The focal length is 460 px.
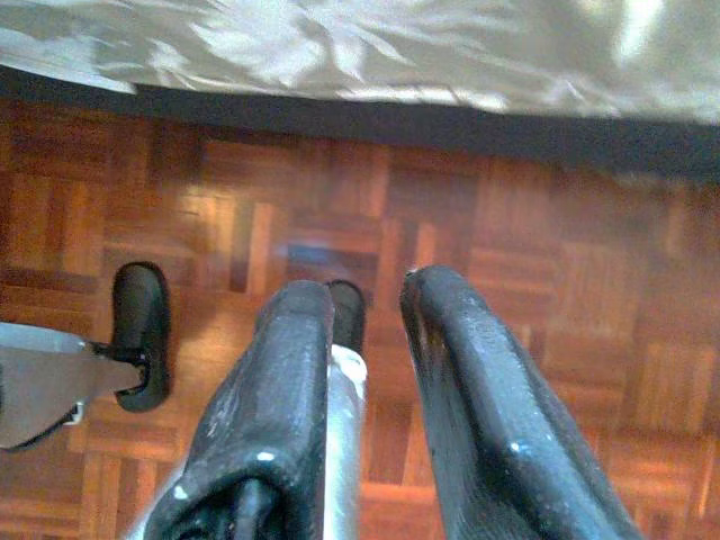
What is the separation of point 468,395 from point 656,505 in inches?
34.62

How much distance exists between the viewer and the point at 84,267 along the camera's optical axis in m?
0.655

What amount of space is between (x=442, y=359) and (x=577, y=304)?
2.228 feet

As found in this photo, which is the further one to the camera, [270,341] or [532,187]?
[532,187]

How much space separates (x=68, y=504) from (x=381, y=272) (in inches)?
24.69

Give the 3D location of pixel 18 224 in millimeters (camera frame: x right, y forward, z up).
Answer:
(-491, 651, 62)

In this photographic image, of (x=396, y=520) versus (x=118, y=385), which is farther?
(x=396, y=520)

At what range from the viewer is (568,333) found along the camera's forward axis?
26.58 inches

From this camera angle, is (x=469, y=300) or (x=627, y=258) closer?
(x=469, y=300)

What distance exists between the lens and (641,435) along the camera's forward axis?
0.695m

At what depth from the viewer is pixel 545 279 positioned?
66.6 centimetres

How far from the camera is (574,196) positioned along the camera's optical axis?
64.7cm

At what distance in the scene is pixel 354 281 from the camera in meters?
0.669

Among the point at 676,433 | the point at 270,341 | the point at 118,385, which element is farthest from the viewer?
the point at 676,433

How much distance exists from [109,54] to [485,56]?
0.995 feet

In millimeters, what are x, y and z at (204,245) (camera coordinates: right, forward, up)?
(-220, 652, 31)

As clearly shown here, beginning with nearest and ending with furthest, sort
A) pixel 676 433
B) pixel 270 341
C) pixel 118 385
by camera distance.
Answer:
pixel 270 341
pixel 118 385
pixel 676 433

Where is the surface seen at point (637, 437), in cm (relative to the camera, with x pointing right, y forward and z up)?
(44.4, 69.5, -26.7)

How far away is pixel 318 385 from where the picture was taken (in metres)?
0.064

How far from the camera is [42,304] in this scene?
2.171 ft

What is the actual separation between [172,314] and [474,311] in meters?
0.666

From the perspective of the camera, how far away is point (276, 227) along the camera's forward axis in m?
0.651

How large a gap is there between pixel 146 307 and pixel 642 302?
73.7cm
